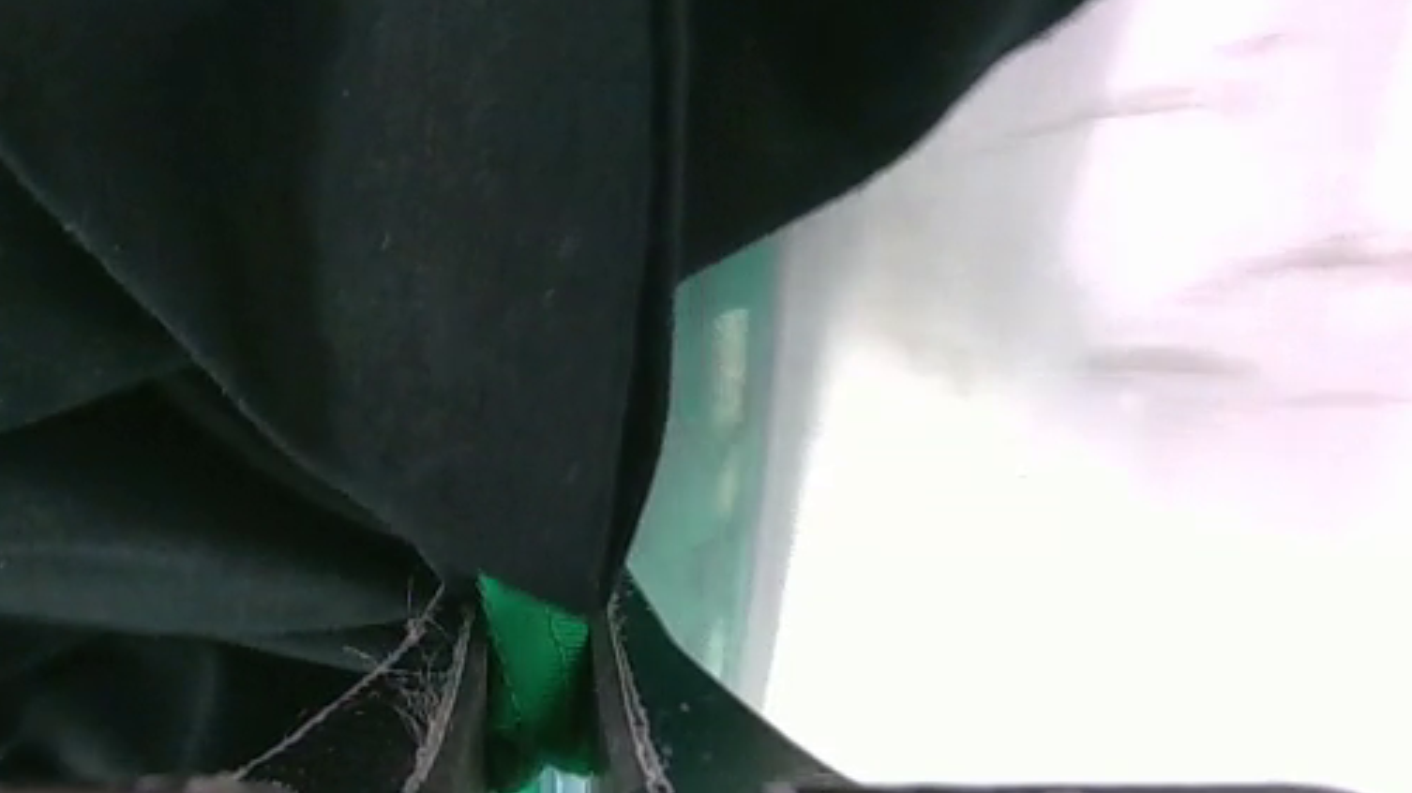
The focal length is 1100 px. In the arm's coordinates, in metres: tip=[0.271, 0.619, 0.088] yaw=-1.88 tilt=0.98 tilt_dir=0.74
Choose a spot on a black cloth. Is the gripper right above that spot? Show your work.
Black cloth: pixel (206, 153)
Spot straight below the gripper: (869, 437)
Gap right in the image: about -0.037 m
Gap up in the image: about 0.054 m
Image right, in the arm's axes = (cos(yaw), sin(yaw)) = (cos(-1.88), sin(-1.88)) = (-0.304, -0.953)
Image up, in the arm's axes = (-sin(yaw), cos(yaw)) = (0.953, -0.304)
Move = gap right * image right + gap up * image up = -0.037 * (-0.304, -0.953) + 0.054 * (0.953, -0.304) = (0.063, 0.019) m
Target = tip + move = (0.271, 0.619) + (0.063, 0.019) = (0.334, 0.638) m
Length of the move = sqrt(0.063^2 + 0.019^2) = 0.066 m
Lined up (within 0.02 m)? 0.066 >= 0.02, so no
